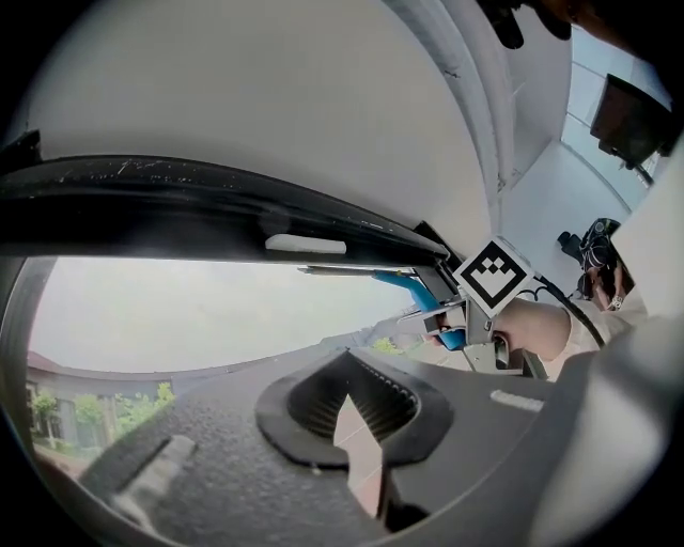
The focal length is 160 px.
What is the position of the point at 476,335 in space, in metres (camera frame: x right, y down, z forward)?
(0.137, 0.070, 0.137)

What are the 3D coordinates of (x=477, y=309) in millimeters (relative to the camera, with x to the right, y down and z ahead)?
(136, 40, 138)

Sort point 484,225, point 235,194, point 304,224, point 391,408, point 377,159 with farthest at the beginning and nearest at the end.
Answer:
point 484,225 → point 377,159 → point 304,224 → point 235,194 → point 391,408

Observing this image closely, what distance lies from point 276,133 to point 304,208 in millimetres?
139

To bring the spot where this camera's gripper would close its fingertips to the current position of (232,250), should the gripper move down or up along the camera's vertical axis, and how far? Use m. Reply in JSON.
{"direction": "up", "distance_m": 0.067}

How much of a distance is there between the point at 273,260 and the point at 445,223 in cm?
64.7

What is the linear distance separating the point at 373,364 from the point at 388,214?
0.369 m

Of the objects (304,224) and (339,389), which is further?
(304,224)

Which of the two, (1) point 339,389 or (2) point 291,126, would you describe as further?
(2) point 291,126

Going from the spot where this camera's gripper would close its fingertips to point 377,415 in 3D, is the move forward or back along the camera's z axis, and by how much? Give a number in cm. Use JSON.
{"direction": "back", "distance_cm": 3.7}

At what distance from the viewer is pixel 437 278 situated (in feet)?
1.340

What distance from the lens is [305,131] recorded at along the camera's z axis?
0.559ft

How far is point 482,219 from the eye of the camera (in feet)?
2.294

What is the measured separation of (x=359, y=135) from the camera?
0.658 feet

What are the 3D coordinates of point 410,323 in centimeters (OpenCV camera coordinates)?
(9.3, 7.6, 21.7)

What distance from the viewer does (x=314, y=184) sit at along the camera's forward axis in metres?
0.243

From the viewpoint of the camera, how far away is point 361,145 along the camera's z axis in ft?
0.711

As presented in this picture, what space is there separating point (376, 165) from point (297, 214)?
21.8 cm

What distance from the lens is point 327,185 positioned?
0.253 m

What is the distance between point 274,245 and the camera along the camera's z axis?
0.112 metres

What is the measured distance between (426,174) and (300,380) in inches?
16.73

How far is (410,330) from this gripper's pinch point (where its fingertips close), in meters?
0.142

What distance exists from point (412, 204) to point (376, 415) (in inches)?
17.09

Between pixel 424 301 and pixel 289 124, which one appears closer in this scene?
pixel 289 124

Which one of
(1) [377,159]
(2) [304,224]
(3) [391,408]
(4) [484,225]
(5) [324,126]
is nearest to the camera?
(3) [391,408]

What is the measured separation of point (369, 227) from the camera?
7.02 inches

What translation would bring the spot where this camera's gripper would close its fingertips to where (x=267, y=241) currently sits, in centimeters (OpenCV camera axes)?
(-6.6, -7.5, 0.1)
